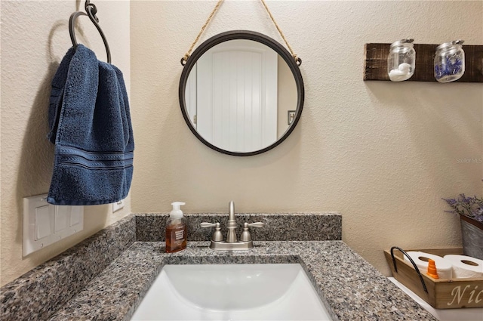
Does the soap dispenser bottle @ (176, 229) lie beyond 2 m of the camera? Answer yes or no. No
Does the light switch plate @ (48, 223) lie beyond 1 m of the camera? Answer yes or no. No
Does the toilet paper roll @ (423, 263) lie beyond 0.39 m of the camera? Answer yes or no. Yes
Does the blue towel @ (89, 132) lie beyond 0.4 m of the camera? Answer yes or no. Yes
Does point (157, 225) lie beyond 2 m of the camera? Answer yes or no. No
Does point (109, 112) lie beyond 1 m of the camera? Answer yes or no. No
